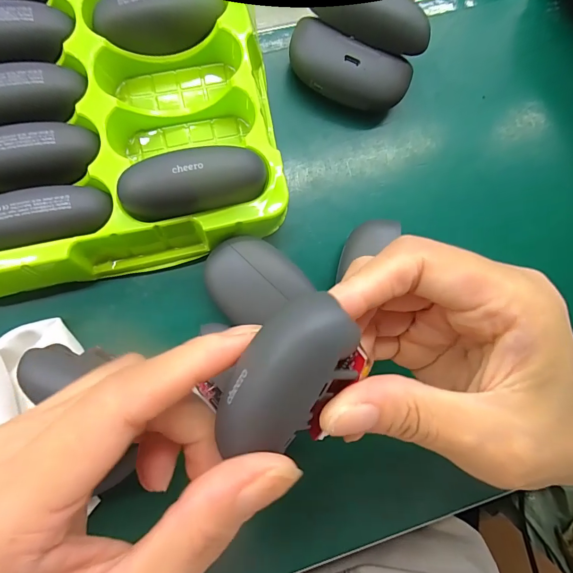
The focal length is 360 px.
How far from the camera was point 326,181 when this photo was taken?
21.3 centimetres

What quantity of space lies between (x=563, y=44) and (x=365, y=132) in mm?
148

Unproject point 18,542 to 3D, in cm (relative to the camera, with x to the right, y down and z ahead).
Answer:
(-6.0, 5.8, 8.2)

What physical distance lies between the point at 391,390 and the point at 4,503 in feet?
0.335

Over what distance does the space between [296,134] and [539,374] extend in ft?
0.556

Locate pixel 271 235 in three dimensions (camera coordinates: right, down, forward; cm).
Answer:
(-0.9, -2.9, 20.6)

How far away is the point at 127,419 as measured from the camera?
0.095 metres

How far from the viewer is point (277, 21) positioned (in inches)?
8.43

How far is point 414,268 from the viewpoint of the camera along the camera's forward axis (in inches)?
4.50

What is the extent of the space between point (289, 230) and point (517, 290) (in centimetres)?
12.3

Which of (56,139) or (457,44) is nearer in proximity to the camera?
(56,139)

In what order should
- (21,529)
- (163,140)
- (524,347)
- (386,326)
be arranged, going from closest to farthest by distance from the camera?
1. (21,529)
2. (524,347)
3. (386,326)
4. (163,140)

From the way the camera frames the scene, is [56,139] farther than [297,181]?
No

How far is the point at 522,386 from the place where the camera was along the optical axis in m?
0.117

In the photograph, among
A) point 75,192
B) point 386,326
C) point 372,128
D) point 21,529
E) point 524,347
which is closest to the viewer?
point 21,529

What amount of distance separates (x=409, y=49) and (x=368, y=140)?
49 millimetres

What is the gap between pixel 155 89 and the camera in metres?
0.201

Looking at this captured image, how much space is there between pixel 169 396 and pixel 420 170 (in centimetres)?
19.2

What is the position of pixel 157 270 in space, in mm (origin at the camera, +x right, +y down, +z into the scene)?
(-71, -9, 200)

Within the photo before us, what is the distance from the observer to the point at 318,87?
20.1 centimetres

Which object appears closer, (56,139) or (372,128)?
(56,139)

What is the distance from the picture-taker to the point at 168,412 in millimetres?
118

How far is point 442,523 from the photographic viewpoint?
35.4cm
